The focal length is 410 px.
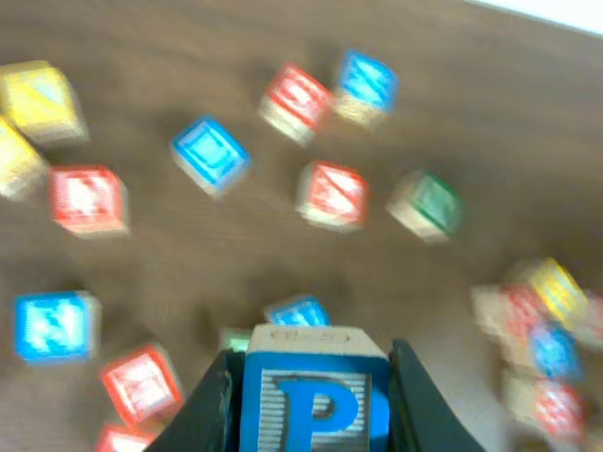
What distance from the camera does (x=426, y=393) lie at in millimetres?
69

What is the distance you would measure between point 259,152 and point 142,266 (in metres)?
0.108

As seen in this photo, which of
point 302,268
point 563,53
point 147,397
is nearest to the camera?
point 147,397

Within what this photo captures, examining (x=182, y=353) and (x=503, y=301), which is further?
(x=503, y=301)

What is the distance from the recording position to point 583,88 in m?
0.376

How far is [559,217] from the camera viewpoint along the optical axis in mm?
347

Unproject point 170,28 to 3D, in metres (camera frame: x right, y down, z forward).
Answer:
(-0.091, -0.137, 0.282)

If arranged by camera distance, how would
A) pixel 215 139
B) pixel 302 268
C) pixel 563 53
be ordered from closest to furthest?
1. pixel 215 139
2. pixel 302 268
3. pixel 563 53

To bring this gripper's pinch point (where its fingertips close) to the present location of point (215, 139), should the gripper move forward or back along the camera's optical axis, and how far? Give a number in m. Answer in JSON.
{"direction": "forward", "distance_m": 0.152}

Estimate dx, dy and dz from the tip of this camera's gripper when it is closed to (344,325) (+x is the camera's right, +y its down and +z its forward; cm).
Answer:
(3.1, 3.6, 18.9)

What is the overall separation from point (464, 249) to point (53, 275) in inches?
11.24

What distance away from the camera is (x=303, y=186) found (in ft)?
0.953

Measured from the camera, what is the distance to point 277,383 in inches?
3.19

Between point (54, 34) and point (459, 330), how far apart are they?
347 millimetres

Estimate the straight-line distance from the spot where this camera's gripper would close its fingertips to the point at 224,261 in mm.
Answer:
182

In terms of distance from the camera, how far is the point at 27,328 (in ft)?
0.686

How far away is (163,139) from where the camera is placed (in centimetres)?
27.0

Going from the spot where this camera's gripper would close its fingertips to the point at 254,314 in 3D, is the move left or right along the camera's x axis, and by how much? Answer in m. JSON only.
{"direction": "left", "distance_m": 0.031}

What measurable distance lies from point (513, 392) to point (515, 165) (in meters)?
0.183

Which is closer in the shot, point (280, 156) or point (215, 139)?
point (215, 139)

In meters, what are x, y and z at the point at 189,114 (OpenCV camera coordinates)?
(-0.076, -0.075, 0.277)

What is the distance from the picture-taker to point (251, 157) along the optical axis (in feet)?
0.932

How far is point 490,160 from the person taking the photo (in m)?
0.337

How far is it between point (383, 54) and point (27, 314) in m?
0.299

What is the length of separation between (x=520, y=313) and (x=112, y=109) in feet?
1.021

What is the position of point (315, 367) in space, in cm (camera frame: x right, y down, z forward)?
(0.3, 2.8, 8.2)
